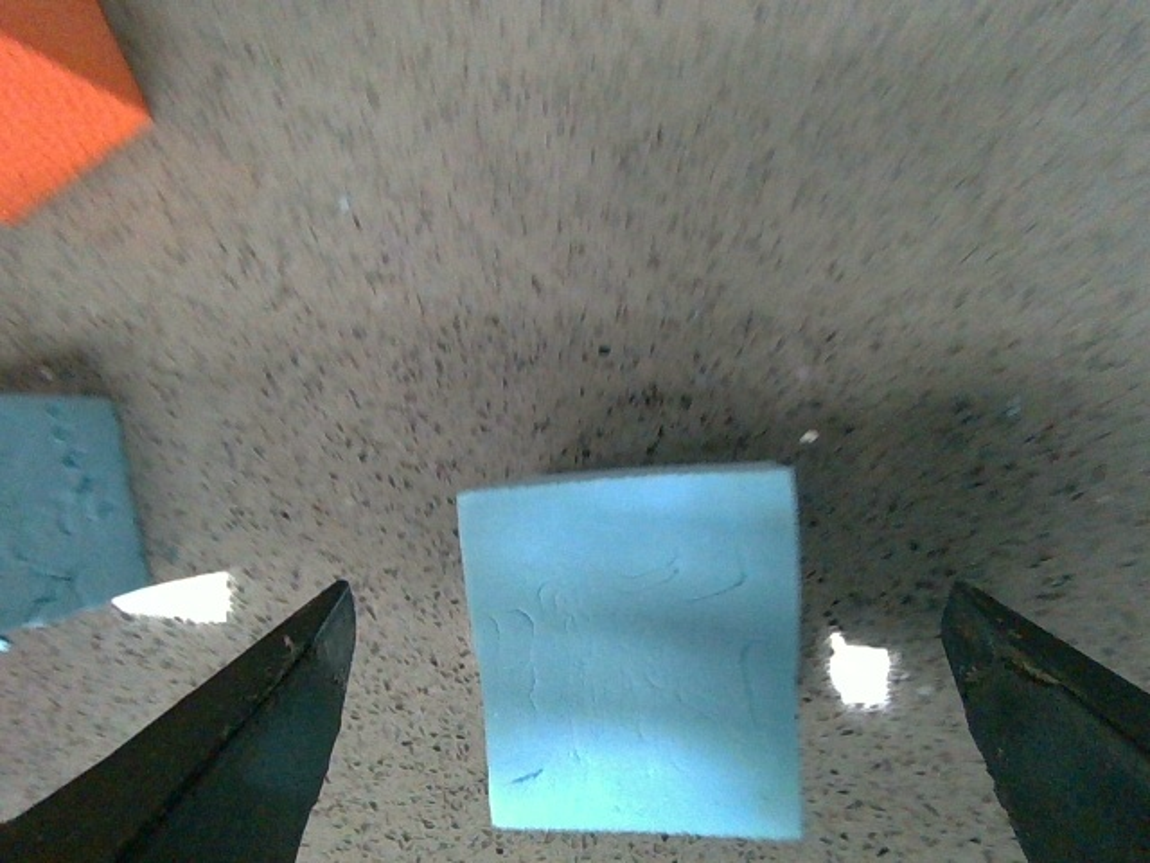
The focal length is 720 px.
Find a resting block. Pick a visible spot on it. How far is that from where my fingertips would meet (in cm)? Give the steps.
Where the fingertips would meet: pixel (632, 601), depth ~ 10.0 cm
Resting block: pixel (69, 538), depth ~ 18.7 cm
Ahead = object depth - fingertip depth = 18.7 - 10.0 = 8.7 cm
Right of the fingertips ~ -14.2 cm
Down from the fingertips ~ 0.3 cm
Total distance = sqrt(ahead**2 + right**2 + down**2) = sqrt(8.7**2 + (-14.2)**2 + 0.3**2) = 16.7 cm
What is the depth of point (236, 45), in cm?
19.7
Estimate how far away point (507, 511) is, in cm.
12.3
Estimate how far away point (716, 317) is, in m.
0.17
